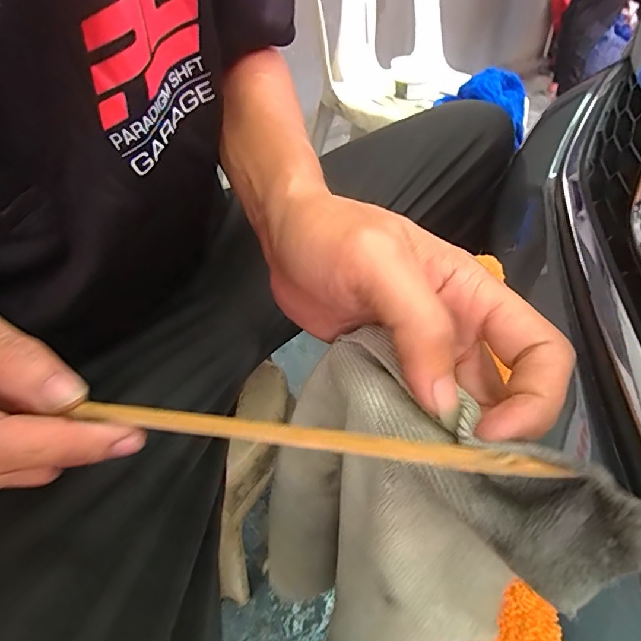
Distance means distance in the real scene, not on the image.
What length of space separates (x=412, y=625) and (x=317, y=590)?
0.260 meters

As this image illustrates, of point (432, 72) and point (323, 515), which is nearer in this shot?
point (323, 515)

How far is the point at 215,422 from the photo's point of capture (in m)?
0.177

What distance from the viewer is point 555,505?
13.6cm

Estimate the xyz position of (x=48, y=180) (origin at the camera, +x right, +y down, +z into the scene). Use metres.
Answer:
(-0.154, -0.079, 0.264)

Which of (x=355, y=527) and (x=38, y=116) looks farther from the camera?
(x=38, y=116)

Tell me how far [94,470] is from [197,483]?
0.057 metres

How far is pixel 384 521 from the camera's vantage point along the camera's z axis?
177 mm

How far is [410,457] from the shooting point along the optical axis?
0.480 feet

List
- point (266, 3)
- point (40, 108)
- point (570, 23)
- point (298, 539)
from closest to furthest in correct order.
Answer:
point (40, 108), point (266, 3), point (298, 539), point (570, 23)

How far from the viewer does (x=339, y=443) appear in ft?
0.510

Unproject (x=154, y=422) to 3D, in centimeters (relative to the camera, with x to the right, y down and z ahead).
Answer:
(-6.6, 4.1, 18.5)

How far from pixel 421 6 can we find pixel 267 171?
995 mm

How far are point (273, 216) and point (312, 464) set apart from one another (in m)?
0.158

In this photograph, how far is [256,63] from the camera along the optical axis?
0.334 m

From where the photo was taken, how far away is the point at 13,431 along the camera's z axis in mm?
170

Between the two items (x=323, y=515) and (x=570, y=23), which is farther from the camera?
(x=570, y=23)

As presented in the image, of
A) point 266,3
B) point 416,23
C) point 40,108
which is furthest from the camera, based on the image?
point 416,23

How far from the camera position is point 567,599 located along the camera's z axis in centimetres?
14.1

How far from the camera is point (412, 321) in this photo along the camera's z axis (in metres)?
0.167

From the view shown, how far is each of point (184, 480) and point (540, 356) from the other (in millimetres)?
199

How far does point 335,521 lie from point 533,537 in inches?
8.70

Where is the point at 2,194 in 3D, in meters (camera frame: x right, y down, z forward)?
(-0.173, -0.068, 0.253)
